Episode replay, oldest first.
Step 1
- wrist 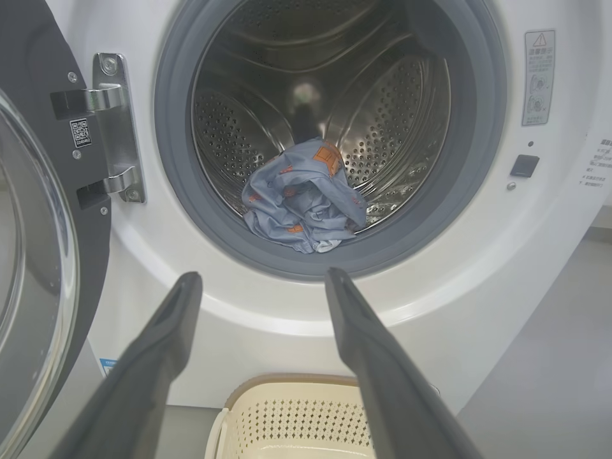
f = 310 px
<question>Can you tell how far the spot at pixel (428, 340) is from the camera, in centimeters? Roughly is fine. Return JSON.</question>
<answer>{"result_cm": 44}</answer>
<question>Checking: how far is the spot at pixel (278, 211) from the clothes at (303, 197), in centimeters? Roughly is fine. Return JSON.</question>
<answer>{"result_cm": 4}</answer>
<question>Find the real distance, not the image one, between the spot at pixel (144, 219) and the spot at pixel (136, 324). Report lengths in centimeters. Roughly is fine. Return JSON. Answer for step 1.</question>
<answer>{"result_cm": 16}</answer>
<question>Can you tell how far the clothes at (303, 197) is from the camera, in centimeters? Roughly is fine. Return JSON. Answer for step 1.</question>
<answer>{"result_cm": 42}</answer>
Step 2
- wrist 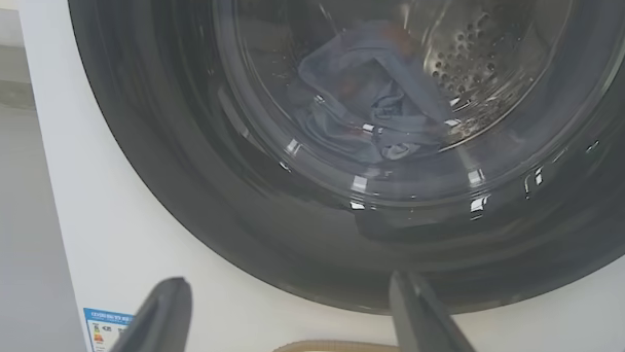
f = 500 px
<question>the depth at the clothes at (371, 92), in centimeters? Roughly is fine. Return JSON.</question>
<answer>{"result_cm": 50}</answer>
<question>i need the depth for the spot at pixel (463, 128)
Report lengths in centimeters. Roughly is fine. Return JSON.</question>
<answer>{"result_cm": 50}</answer>
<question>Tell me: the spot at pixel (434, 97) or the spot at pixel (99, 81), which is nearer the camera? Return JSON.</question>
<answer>{"result": "spot at pixel (99, 81)"}</answer>
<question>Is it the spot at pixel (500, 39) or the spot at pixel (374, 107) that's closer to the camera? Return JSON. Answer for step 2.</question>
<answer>{"result": "spot at pixel (500, 39)"}</answer>
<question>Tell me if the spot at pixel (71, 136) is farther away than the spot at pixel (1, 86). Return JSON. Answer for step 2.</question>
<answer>{"result": false}</answer>
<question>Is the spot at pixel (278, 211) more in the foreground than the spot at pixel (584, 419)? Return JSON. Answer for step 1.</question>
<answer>{"result": true}</answer>
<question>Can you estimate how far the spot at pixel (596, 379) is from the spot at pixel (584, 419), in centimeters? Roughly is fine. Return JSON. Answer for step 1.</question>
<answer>{"result_cm": 14}</answer>
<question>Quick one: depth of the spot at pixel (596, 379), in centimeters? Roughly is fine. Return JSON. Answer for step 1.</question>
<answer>{"result_cm": 71}</answer>
